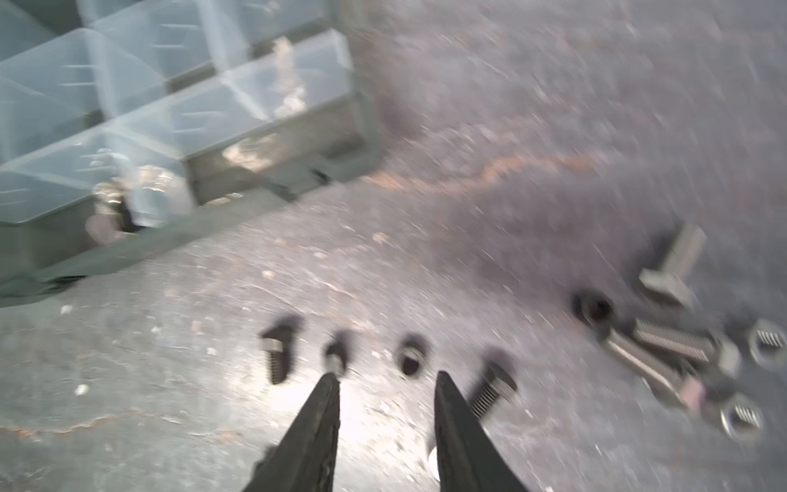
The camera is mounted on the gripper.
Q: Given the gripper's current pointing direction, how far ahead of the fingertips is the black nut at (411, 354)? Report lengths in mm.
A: 71 millimeters
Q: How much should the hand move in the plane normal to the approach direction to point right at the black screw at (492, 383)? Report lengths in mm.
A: 67 millimeters right; 66 millimeters down
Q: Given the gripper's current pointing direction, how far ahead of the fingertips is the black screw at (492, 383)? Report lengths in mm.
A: 51 millimeters
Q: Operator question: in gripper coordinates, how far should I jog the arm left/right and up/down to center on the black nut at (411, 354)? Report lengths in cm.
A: 1.8 centimeters right; 6.3 centimeters down
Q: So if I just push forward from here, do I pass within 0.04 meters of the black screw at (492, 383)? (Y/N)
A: N
